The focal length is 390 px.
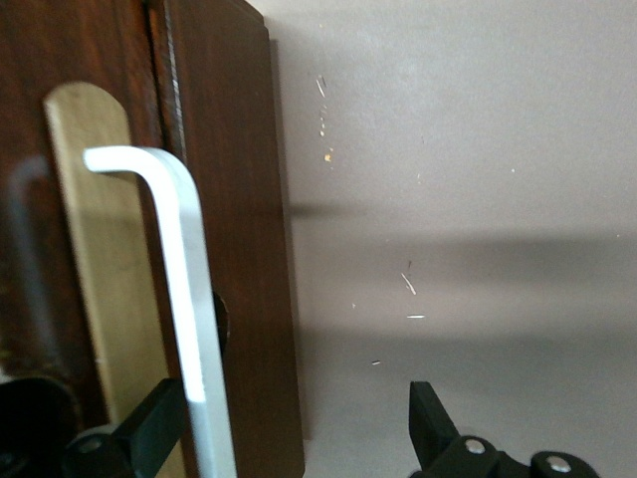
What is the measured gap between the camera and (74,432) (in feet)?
0.397

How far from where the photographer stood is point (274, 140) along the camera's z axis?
25.5cm

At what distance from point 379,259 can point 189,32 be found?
172mm

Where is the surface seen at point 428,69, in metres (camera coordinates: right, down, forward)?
(0.064, -0.105, 0.231)

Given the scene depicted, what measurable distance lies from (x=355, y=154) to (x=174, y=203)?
0.160 m

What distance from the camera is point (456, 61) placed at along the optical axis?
0.741ft

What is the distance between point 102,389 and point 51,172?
7.2 cm

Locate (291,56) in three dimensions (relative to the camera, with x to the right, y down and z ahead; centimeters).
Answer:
(-2.0, -12.3, 25.3)

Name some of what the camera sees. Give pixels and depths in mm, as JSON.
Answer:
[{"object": "white handle", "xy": [190, 318], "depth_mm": 124}]

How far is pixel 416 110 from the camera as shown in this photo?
23.8 centimetres

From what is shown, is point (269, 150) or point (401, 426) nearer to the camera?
point (269, 150)

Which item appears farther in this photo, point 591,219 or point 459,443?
point 591,219

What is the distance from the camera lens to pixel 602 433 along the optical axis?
0.245 meters

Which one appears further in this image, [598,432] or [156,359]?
[598,432]

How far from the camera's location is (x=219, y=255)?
18.9 centimetres

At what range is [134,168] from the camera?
0.121m

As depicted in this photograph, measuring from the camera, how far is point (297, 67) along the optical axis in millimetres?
254

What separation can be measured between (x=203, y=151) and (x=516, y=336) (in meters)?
0.219
